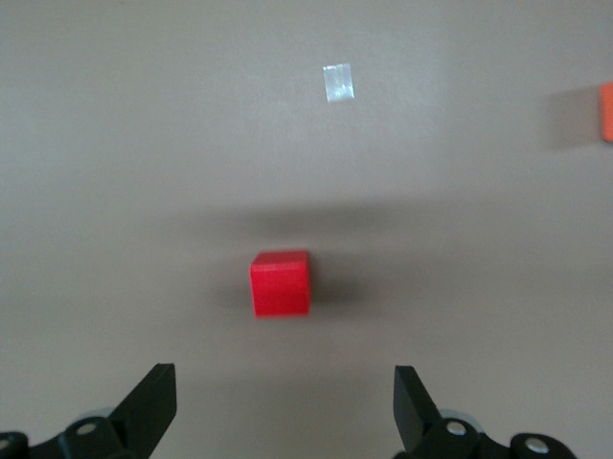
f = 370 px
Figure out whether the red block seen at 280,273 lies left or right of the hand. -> Left
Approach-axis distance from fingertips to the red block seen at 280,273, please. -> Roughly 15.8 centimeters
